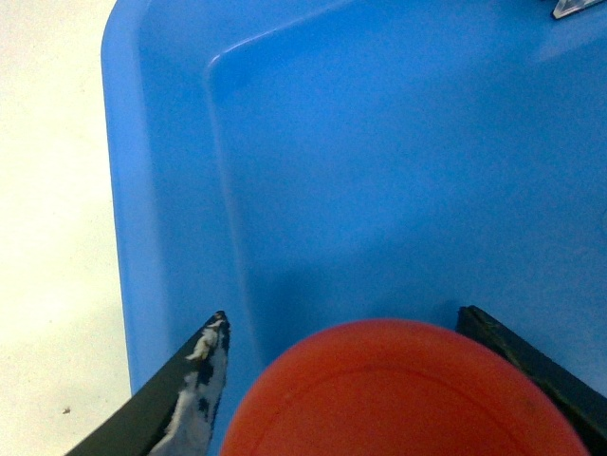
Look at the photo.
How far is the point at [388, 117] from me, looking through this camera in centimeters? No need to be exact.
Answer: 12
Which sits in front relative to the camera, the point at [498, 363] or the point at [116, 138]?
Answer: point at [498, 363]
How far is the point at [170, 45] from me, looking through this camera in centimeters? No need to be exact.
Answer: 13
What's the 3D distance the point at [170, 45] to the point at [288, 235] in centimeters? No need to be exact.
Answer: 8
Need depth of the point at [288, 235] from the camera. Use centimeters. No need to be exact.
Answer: 12
